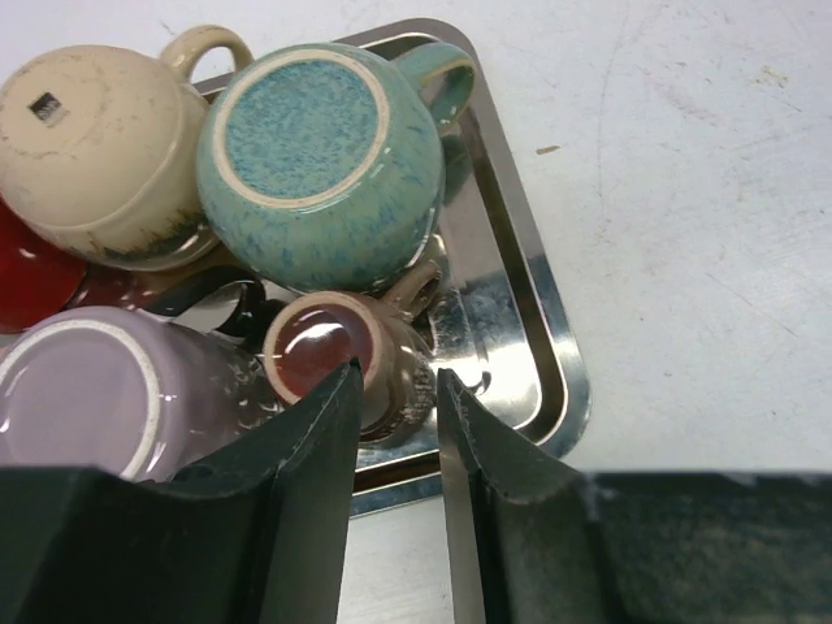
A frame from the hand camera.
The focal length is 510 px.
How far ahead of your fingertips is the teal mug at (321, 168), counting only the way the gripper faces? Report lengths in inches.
3.3
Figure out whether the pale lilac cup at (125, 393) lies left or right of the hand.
left
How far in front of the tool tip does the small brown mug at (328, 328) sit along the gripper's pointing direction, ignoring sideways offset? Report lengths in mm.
26
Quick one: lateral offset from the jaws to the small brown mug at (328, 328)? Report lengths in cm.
left by 2.4
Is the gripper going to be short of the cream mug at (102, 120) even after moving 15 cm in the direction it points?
No
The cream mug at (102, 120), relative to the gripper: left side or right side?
left
